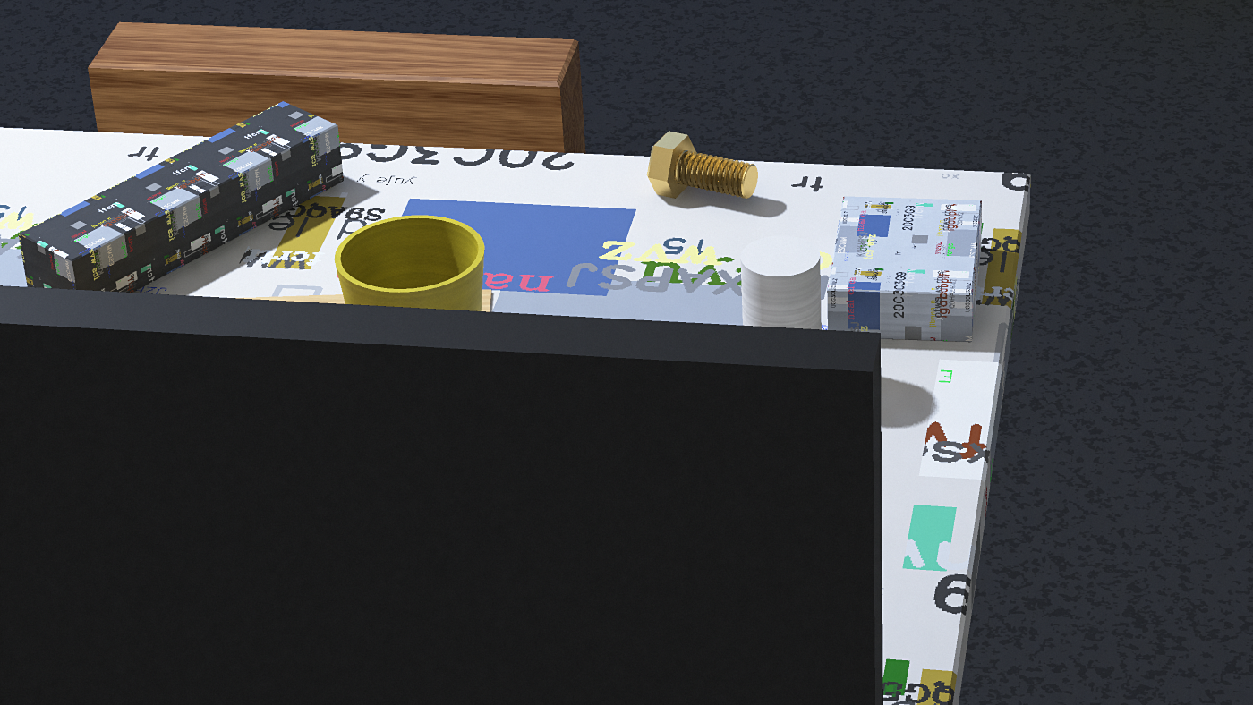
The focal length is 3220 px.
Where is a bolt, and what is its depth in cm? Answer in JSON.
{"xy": [696, 170], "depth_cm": 177.6}
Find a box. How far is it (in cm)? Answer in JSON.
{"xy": [185, 204], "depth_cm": 173.5}
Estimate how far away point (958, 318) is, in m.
1.644
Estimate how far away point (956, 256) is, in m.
1.667
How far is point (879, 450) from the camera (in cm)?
90.8
